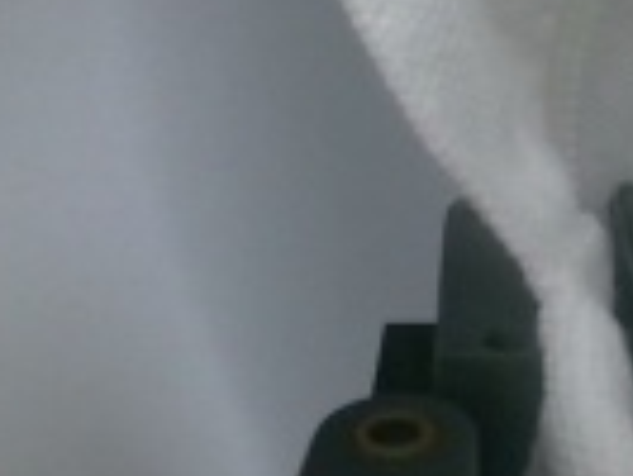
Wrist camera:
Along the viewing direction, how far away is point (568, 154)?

9.6 cm

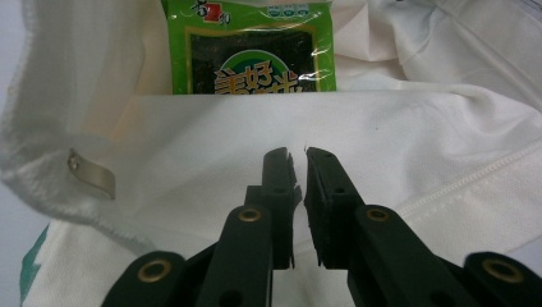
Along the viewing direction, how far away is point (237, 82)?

17.9 cm

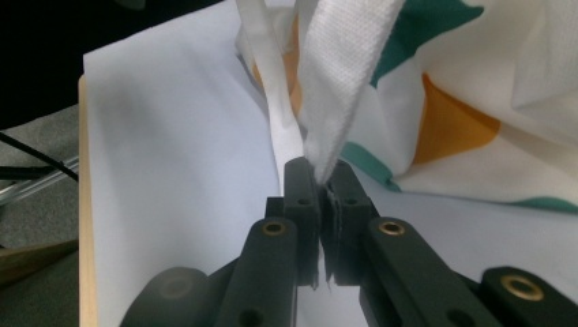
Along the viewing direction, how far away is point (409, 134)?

20.3 cm

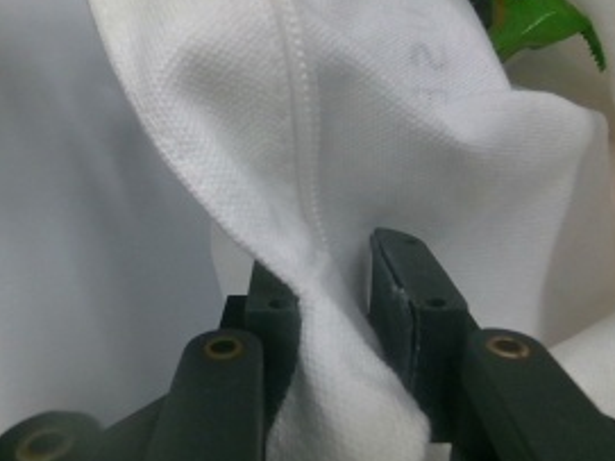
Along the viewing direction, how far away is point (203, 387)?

6.2 cm

